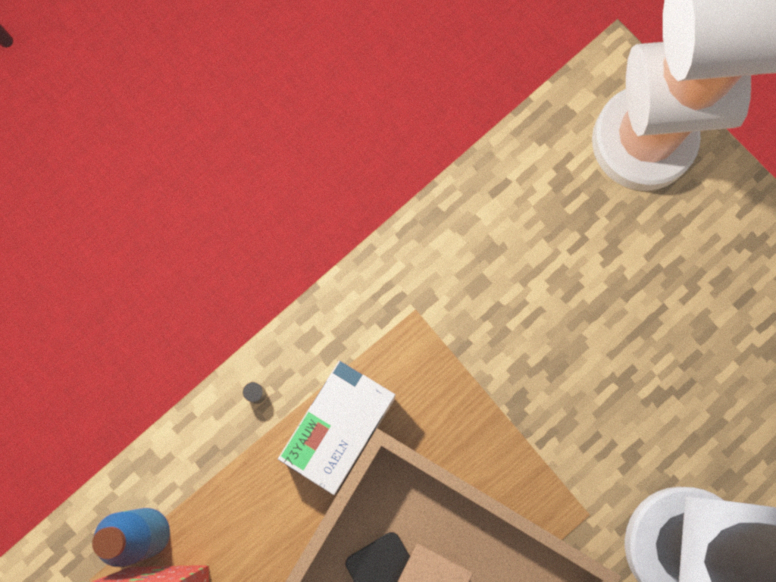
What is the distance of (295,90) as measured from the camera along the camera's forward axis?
2.089m

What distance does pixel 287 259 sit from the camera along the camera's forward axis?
2.032m

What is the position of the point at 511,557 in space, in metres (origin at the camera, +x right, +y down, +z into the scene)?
(0.138, 0.299, 1.173)

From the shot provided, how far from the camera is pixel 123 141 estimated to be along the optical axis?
2.072 meters

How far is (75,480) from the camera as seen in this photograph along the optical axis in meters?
1.962

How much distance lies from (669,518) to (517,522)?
0.176 m

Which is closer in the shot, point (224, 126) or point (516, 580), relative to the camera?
point (516, 580)

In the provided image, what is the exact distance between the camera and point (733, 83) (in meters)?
0.993

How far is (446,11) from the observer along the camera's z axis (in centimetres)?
211.7

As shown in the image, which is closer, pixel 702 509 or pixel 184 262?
pixel 702 509

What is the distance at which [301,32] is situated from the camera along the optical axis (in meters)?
2.110

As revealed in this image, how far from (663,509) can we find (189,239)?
3.859ft

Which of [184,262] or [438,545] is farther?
[184,262]

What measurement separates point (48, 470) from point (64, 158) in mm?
608

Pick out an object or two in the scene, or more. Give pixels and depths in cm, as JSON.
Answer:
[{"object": "box", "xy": [337, 427], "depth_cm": 112.9}]

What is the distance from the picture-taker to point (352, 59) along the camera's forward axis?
210.0cm

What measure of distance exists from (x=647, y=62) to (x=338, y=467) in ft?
1.723

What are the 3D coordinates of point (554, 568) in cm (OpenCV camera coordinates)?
(18.6, 31.1, 117.1)
